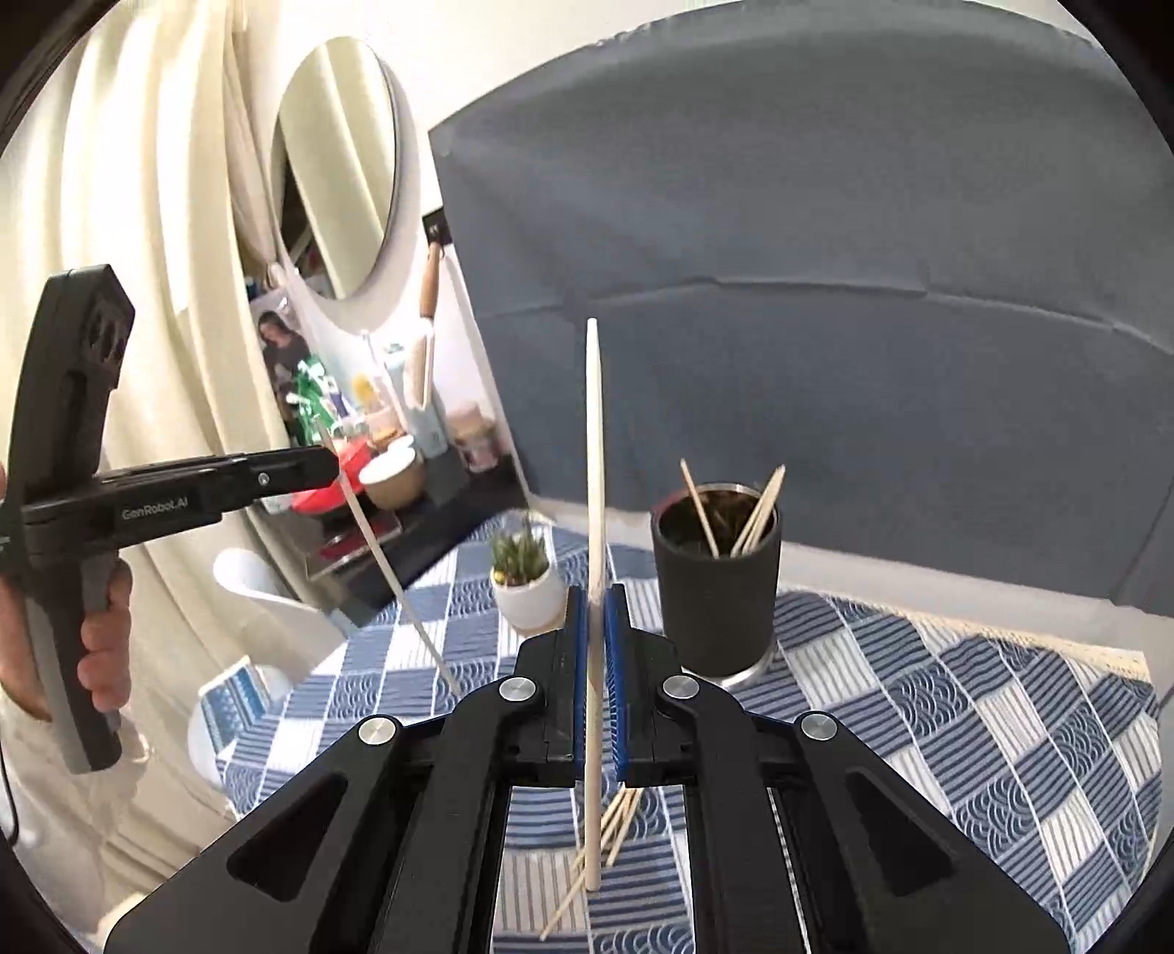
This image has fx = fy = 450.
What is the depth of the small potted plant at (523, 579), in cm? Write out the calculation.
Physical size: about 6.8 cm
Edges: (494, 594), (552, 566)
Size in the image = sqrt((552 - 494)^2 + (594 - 566)^2) = 64 px
Depth = focal length * physical size / size in the image = 450 * 6.8 / 64 = 47.8 cm
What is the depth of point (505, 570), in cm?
46.7
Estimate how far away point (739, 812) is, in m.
0.05
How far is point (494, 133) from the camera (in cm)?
42.4
